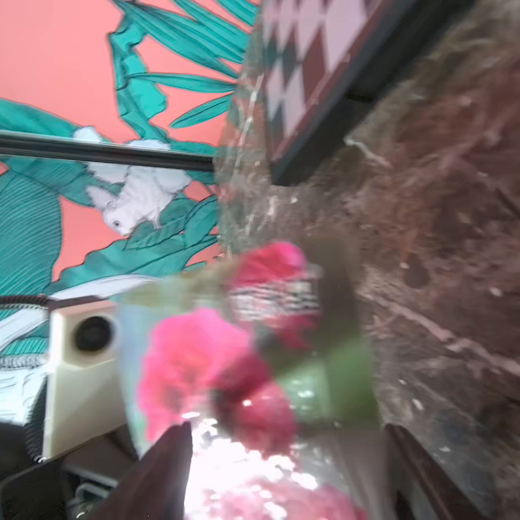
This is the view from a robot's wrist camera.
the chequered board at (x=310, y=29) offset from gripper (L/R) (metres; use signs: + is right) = +0.013
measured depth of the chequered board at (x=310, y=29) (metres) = 0.171
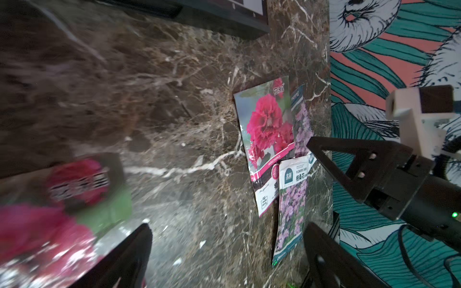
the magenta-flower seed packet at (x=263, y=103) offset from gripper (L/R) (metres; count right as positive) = +0.049
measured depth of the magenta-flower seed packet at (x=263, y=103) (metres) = 0.214
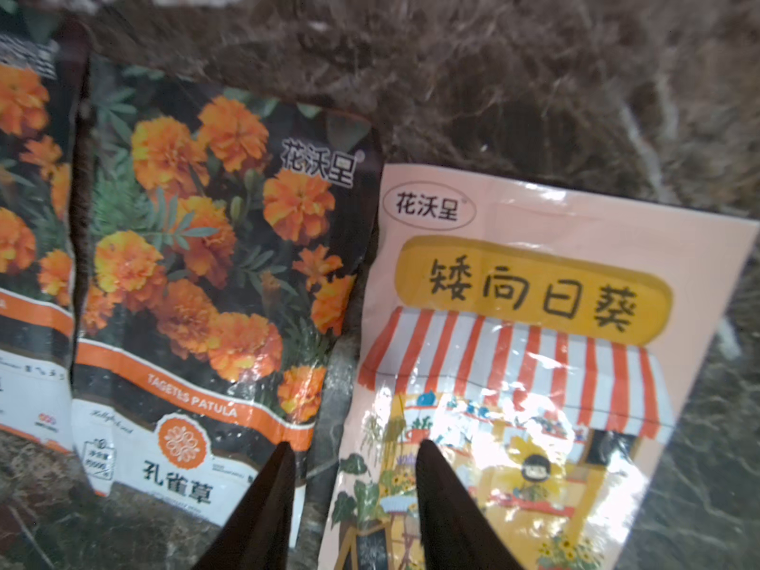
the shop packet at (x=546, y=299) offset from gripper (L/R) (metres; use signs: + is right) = +0.064
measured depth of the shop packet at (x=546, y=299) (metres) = 0.106
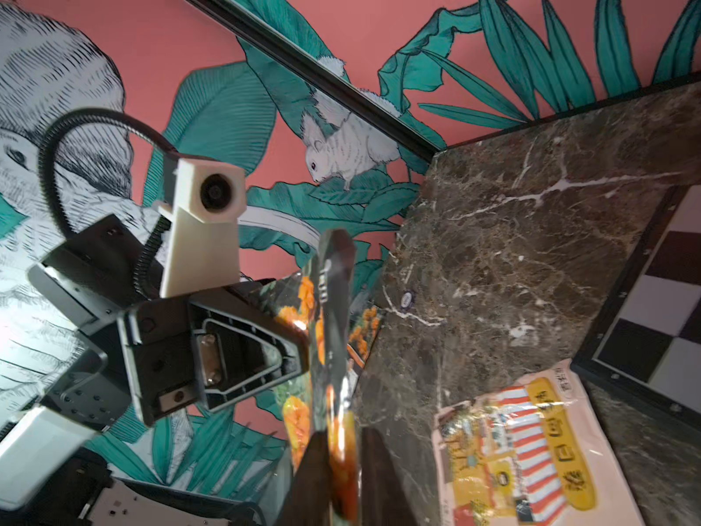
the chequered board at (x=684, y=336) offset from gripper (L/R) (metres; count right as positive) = +0.204
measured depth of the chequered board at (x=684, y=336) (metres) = 0.176
